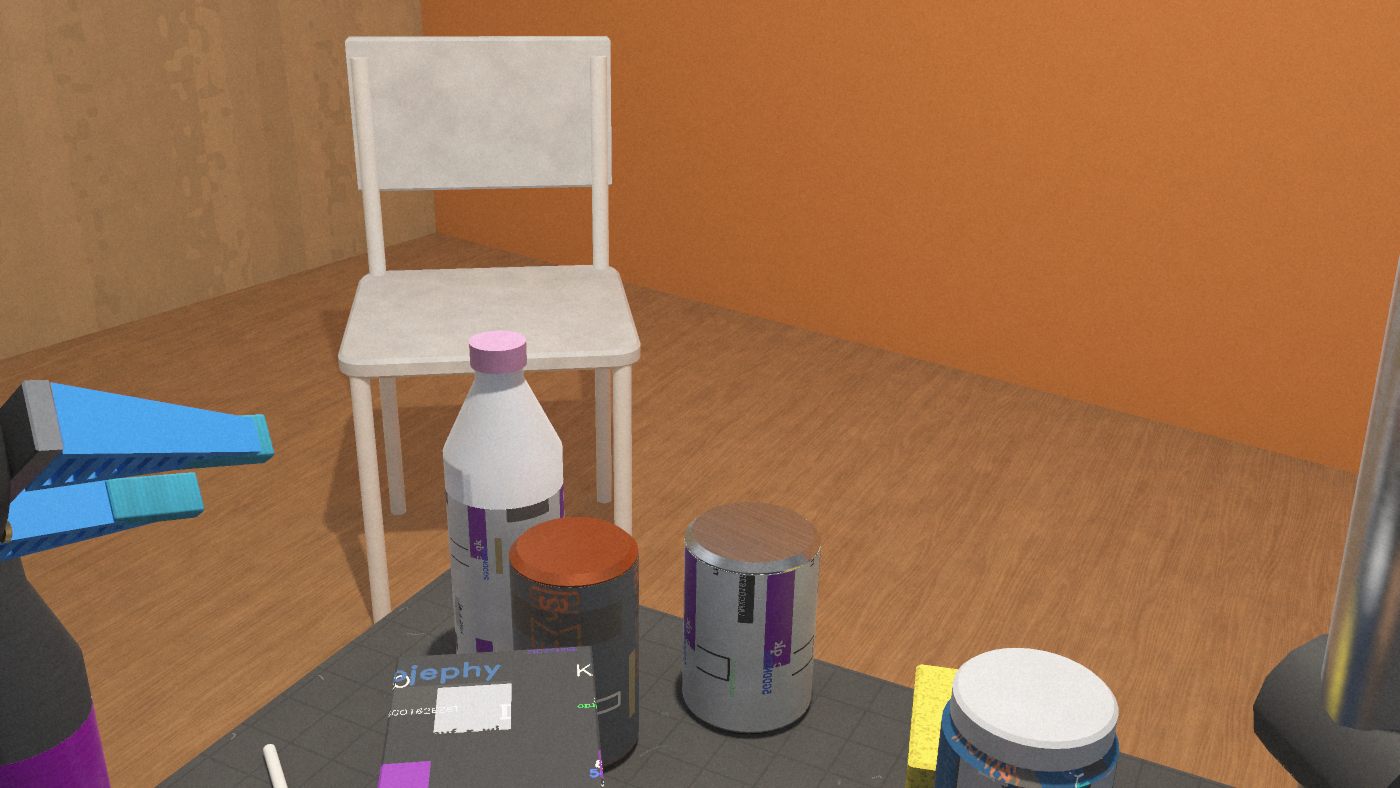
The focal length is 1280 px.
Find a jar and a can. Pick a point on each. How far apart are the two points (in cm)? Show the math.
Jar: at (1027, 724), depth ≈ 51.0 cm
Can: at (584, 606), depth ≈ 62.9 cm
Gap across the image ≈ 19.0 cm
Depth gap = 62.9 - 51.0 = 11.9 cm
Total distance = sqrt(gap across the image^2 + depth gap^2) = sqrt(19.0^2 + 11.9^2) = 22.4 cm
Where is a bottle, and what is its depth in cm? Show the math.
Location: (496, 487)
Edge pixels: (446, 494), (563, 487)
Size in the image = sqrt((563 - 446)^2 + (494 - 487)^2) = 117 px
True size ≈ 6.3 cm
Depth = focal length * true size / size in the image = 1280 * 6.3 / 117 = 68.9 cm
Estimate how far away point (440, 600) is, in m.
0.82
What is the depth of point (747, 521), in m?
0.70
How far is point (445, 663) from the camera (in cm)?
43.1
